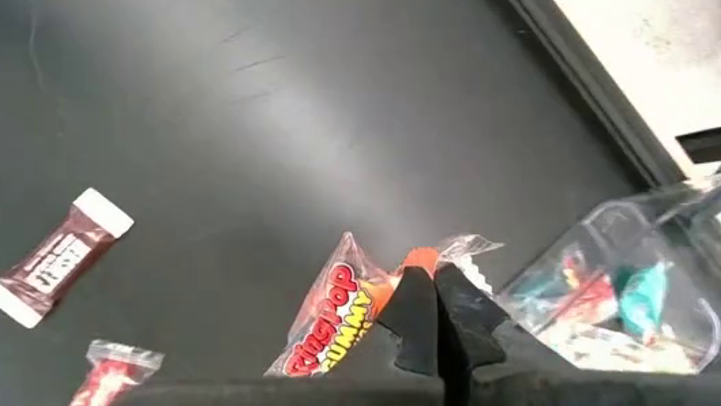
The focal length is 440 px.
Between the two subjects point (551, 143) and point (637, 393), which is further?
point (551, 143)

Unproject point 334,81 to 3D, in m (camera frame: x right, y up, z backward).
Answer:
(-0.016, 0.079, -0.291)

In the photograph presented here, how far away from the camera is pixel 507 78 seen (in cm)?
30.6

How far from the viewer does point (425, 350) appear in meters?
0.066

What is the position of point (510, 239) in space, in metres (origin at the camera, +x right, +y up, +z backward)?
(0.103, -0.025, -0.300)

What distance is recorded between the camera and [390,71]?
11.64 inches

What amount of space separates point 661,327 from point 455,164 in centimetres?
17.6

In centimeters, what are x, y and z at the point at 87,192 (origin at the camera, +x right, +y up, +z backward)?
(-16.1, 0.6, -26.7)

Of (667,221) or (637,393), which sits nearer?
(637,393)

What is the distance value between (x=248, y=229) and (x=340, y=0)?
0.161m

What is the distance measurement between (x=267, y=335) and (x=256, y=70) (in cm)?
16.7

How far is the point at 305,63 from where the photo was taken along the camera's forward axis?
28.9 cm

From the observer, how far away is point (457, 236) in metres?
0.295

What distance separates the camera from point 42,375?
0.856ft

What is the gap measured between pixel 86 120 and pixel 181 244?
0.304 ft

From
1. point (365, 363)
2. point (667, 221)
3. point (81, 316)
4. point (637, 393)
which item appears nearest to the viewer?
point (637, 393)

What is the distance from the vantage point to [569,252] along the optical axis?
0.965 ft

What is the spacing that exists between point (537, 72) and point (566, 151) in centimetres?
5.9

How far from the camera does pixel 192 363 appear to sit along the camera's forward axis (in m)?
0.271

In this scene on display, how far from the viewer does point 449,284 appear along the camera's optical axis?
0.092 m

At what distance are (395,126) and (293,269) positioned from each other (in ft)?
0.374

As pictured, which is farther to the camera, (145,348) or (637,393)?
(145,348)

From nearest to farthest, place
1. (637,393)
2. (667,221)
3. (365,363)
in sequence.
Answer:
(637,393) < (365,363) < (667,221)
